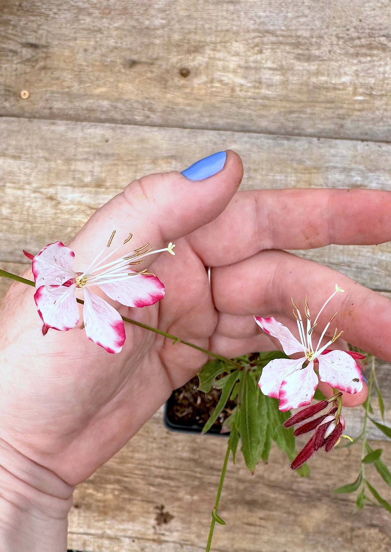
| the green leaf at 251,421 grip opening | 1.2 centimeters |
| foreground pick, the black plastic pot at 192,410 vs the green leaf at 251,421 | The green leaf |
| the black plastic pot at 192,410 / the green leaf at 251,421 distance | 7.9 centimeters |
